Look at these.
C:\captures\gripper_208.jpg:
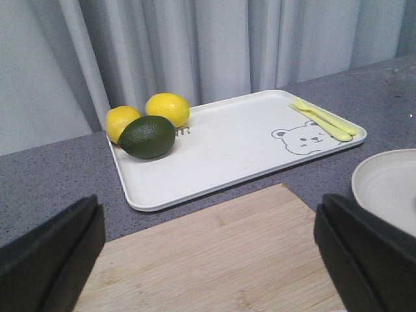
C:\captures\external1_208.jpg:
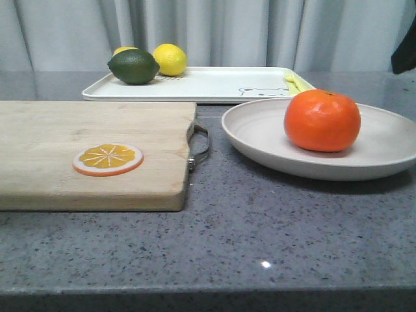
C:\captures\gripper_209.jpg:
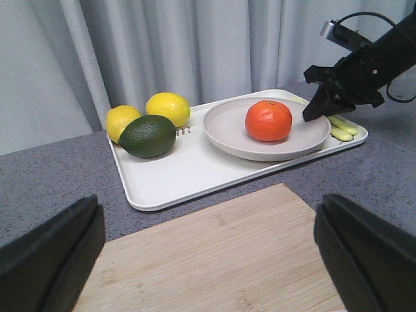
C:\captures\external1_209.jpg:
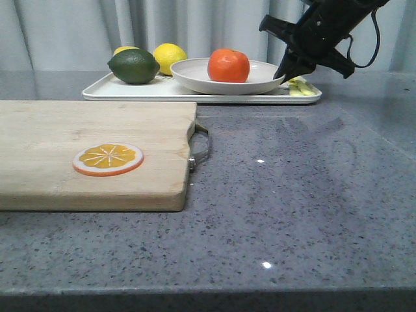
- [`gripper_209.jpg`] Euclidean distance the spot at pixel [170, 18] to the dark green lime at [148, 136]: 25 cm
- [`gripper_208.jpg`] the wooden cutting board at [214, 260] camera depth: 30 cm
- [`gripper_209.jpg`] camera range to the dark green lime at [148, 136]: 46 cm
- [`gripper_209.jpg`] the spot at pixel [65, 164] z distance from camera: 51 cm
